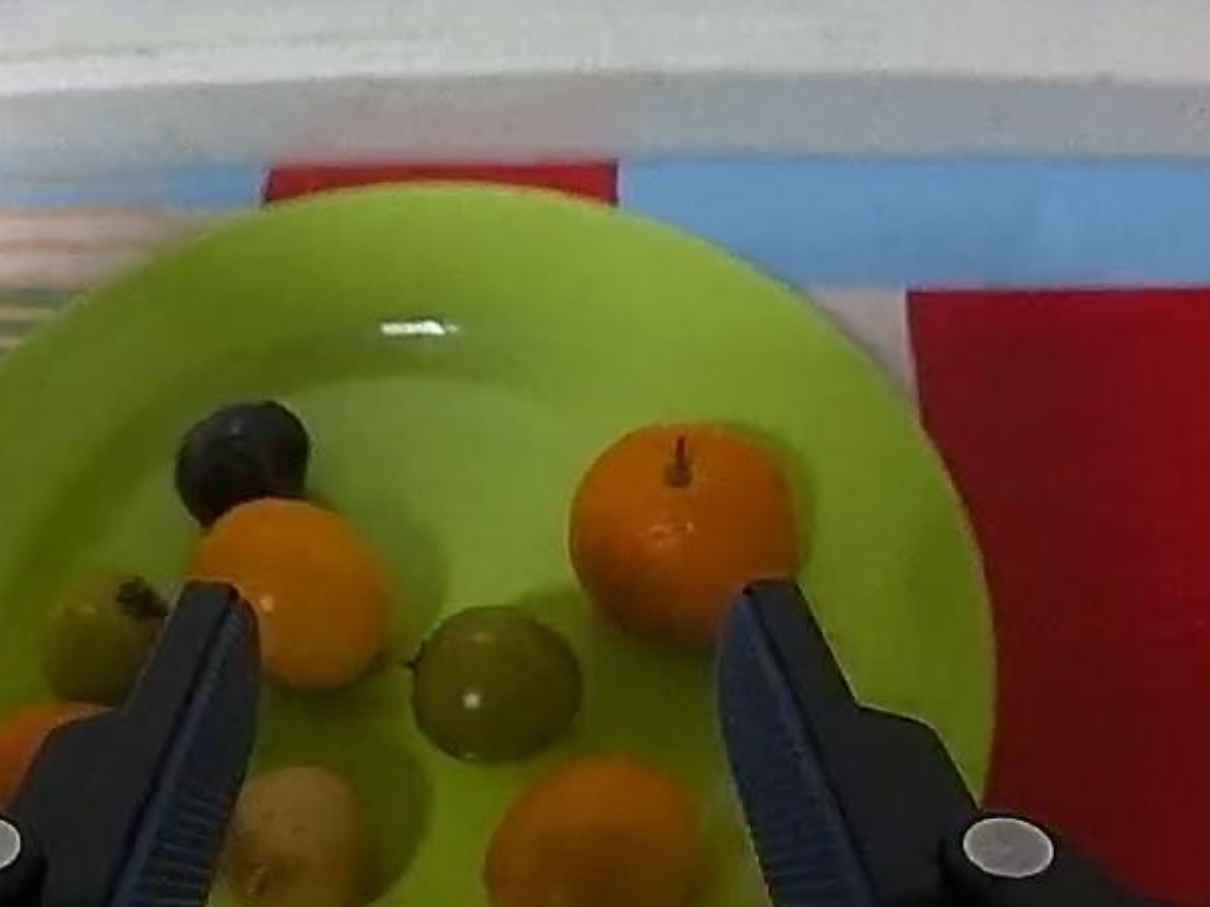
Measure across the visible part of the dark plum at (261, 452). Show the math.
Real span ≈ 2.8 cm
Opposite edges: (174, 478), (309, 438)
Apparent span = √((309 − 174)² + (478 − 438)²) = 141 px
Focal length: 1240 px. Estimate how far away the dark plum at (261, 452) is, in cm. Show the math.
Distance = focal length × real span / apparent span = 1240 × 2.8 / 141 = 24.6 cm
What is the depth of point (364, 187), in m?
0.29
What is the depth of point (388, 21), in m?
0.28
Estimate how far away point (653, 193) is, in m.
0.28
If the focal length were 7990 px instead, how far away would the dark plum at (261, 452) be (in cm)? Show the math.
Distance = focal length × real span / apparent span = 7990 × 2.8 / 141 = 158.7 cm
